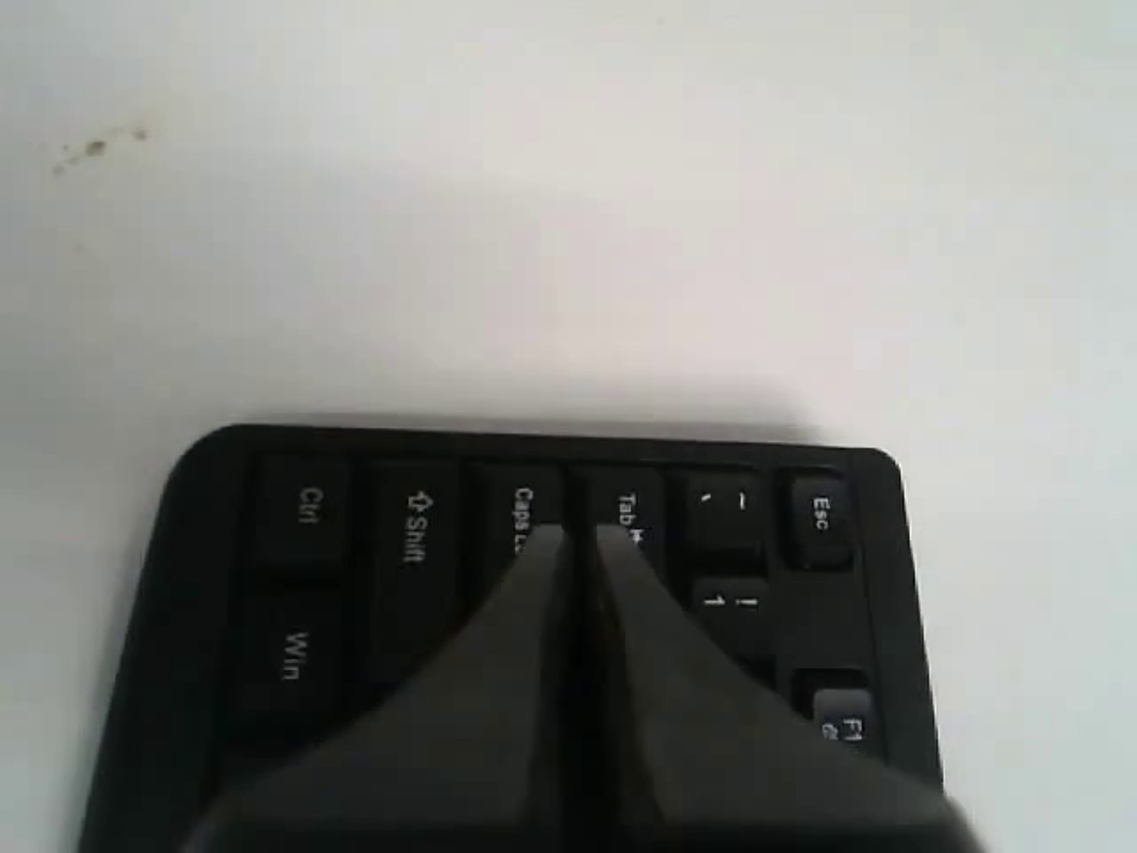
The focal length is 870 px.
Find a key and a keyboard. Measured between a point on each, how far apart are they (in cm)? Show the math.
Key: pixel (416, 603), depth ≈ 14.9 cm
Keyboard: pixel (322, 558), depth ≈ 14.9 cm
Difference in the image plane ≈ 1.8 cm
Depth difference = 14.9 − 14.9 = 0.0 cm
Total distance = √(difference in the image plane² + depth difference²) = √(1.8² + 0.0²) = 1.8 cm
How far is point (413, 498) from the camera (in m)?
0.15
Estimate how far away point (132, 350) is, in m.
0.17
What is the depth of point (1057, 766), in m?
0.18
